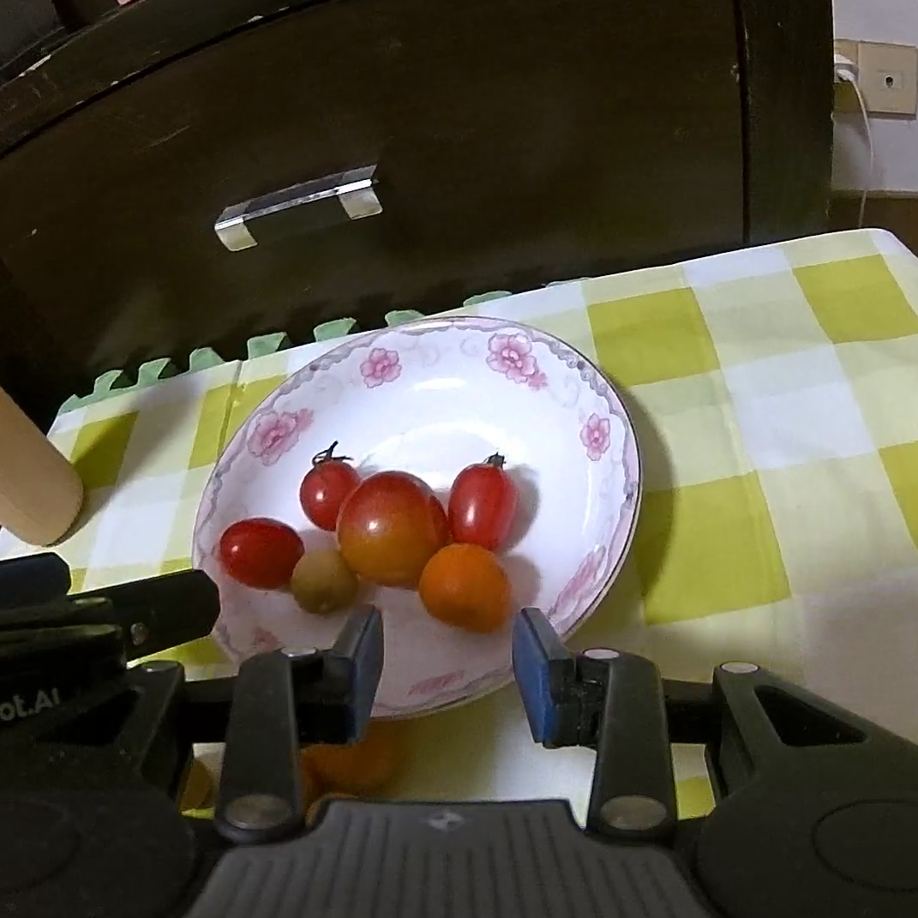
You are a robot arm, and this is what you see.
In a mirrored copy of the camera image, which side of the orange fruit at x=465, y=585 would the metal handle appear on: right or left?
Right

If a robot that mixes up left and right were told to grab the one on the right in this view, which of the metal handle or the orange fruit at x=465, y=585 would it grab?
The metal handle

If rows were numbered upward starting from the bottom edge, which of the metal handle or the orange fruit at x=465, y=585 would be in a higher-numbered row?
The metal handle

